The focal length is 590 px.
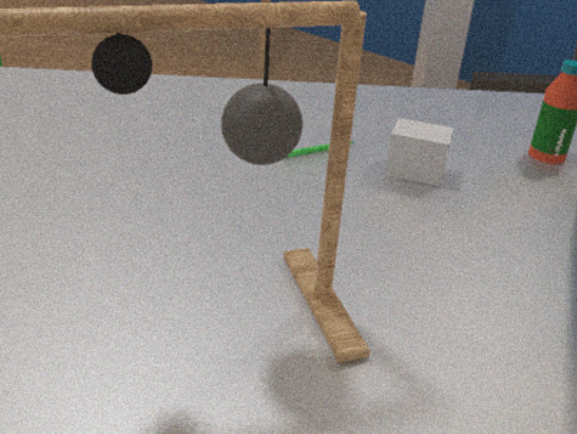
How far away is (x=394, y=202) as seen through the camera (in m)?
0.79

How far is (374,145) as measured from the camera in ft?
3.06

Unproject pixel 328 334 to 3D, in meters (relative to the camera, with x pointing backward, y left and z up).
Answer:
(-0.559, -0.037, -0.108)

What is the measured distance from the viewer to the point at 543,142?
2.968ft

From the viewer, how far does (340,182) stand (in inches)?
20.64

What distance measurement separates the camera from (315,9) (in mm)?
432

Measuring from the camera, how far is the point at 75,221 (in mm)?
704

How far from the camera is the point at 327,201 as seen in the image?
53.7 centimetres

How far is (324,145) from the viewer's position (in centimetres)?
89.9

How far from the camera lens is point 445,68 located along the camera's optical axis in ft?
8.99
